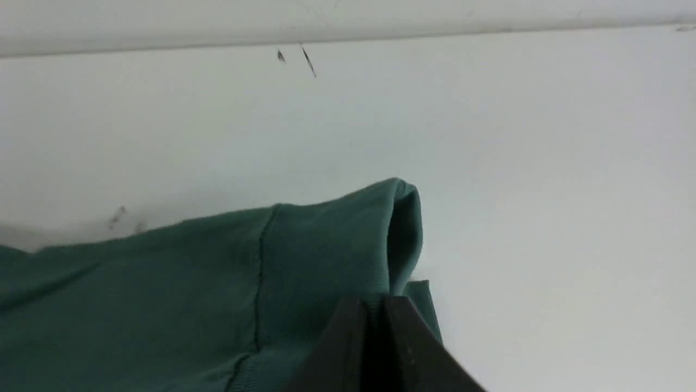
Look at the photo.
<question>What's the range from the camera to the point at (507, 296)? (Unit: cm) Tell me briefly.</question>
<answer>Close to 27.6 centimetres.</answer>
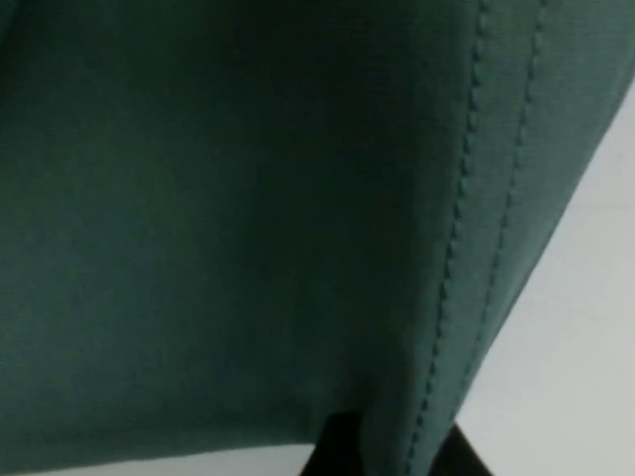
<question>What's the range from the camera to the point at (406, 72)? (Unit: cm) Tell me briefly.</question>
<answer>Close to 10.0 centimetres.</answer>
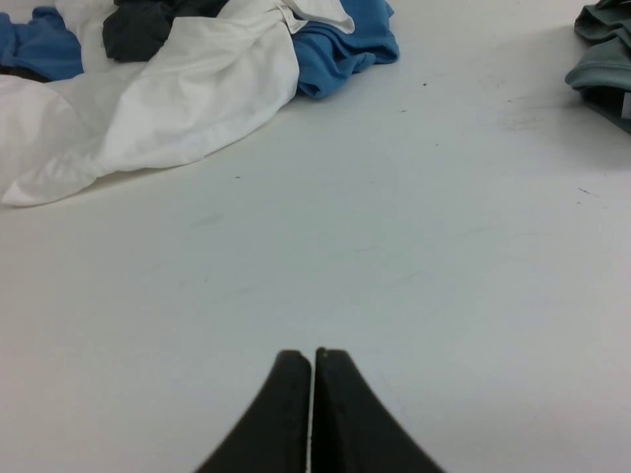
<question>What's the range from the camera to the point at (215, 214)? (Unit: cm) Tell me briefly.</question>
<answer>Close to 38.9 centimetres.</answer>
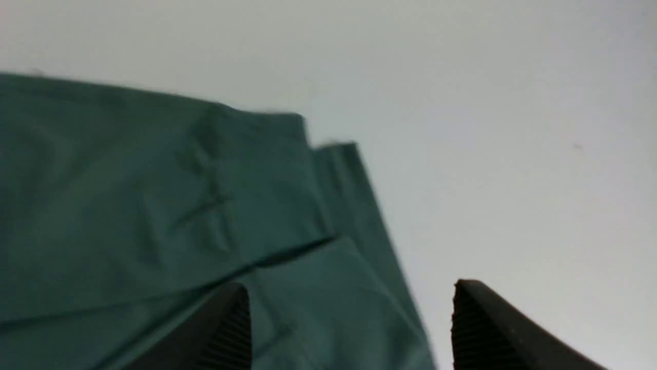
<question>What's the range from the camera to the point at (179, 203)? (Unit: cm) Tell me briefly.</question>
<answer>Close to 27.2 centimetres.</answer>
